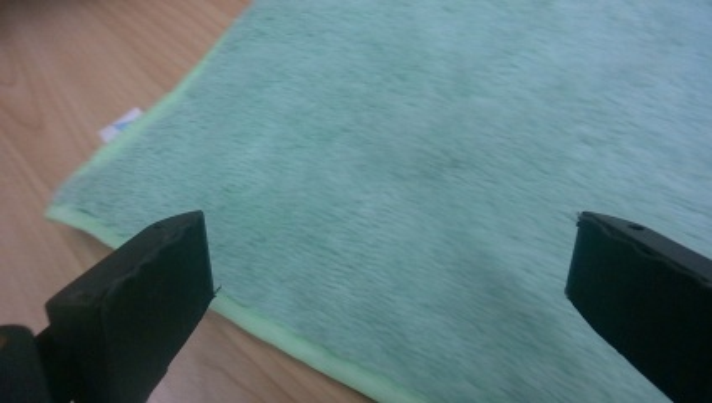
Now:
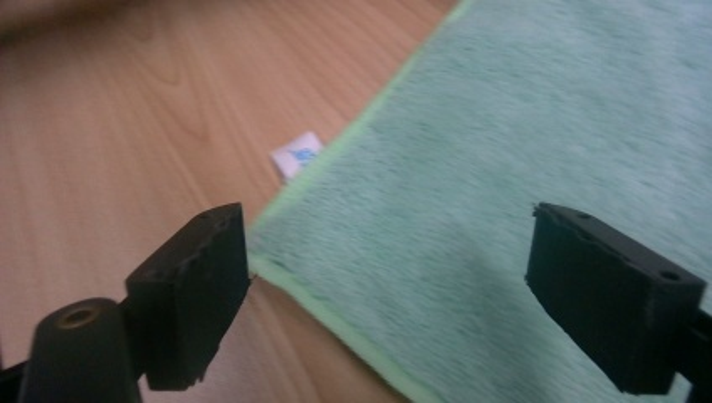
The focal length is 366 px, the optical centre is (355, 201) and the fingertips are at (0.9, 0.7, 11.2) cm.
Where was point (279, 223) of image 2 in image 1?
[87, 179]
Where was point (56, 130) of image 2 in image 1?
out of view
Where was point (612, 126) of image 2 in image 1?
[385, 64]
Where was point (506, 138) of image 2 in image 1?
[298, 86]
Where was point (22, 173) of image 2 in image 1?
out of view
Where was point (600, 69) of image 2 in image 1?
[379, 21]
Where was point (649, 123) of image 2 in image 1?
[414, 57]
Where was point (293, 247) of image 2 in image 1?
[100, 198]
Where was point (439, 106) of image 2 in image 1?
[243, 69]
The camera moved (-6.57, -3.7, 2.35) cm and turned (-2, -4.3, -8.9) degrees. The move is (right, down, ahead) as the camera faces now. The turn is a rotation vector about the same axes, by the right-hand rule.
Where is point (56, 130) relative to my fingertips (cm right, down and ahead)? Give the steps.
Match in image 1: out of view, so can't triangulate
Depth ≈ 17.2 cm
Right of the camera ≈ -14.2 cm
Down from the camera ≈ -3.4 cm
Offset = (right, down, depth) − fingertips = (-14.2, -3.4, 17.2) − (0.9, 0.7, 11.2) = (-15.1, -4.1, 6.0) cm
Would the fingertips close on that exact spot? no
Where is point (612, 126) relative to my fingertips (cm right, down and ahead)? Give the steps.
Match in image 1: (385, 64)
Lens distortion: small
Without the rotation = (385, 64) rotated by (2, 4.3, 8.9) degrees = (436, 56)
Shift in x = 436 − 612 = -176 px
Pixels from centre = 436 − 355 = 81 px
Depth = (focal length × move right − pixels from centre × move ahead) / shift = (366 × (-6.57) − 81 × 2.35) / (-176) = (-2404.62 − 190.35) / (-176) = -2594.97 / (-176) = 14.7 cm
Right of the camera = (x − centre x) × depth / focal length = (612 − 355) × 14.7 / 366 = 10.3 cm
Down from the camera = (y − centre y) × depth / focal length = (126 − 201) × 14.7 / 366 = -3.0 cm
Offset = (right, down, depth) − fingertips = (10.3, -3.0, 14.7) − (0.9, 0.7, 11.2) = (9.4, -3.7, 3.5) cm
Would the fingertips close on that exact spot? no
